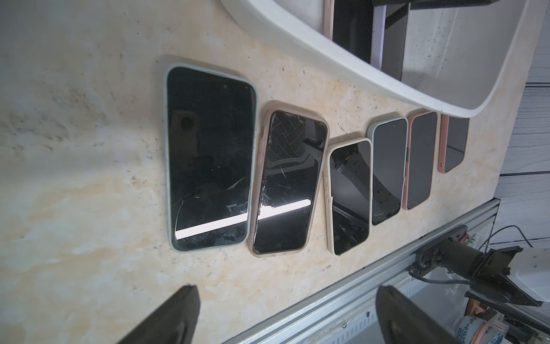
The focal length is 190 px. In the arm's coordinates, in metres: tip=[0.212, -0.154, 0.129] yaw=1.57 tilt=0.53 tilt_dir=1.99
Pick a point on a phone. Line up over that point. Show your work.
Phone: pixel (386, 133)
Where the gripper would land: (227, 208)
Error right in the picture ≈ 0.219 m
Error up in the picture ≈ 0.064 m
Picture right, in the arm's axes = (cos(yaw), sin(yaw)) = (cos(1.57), sin(1.57)) = (0.001, 1.000)
Picture up, in the arm's axes = (-sin(yaw), cos(yaw)) = (-1.000, 0.001)
Move = error right · picture right + error up · picture up = 0.219 · (0.001, 1.000) + 0.064 · (-1.000, 0.001) = (-0.064, 0.219) m
New position = tip + move = (0.212, -0.154) + (-0.064, 0.219) = (0.148, 0.065) m
Length of the move = √((-0.064)² + 0.219²) = 0.228 m
Lined up to begin with (within 0.02 m)? 0.228 ≥ 0.02, so no
